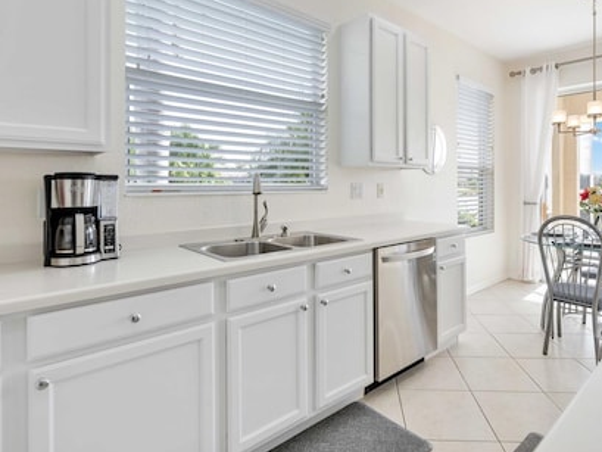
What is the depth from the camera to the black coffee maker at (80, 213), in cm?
152.9
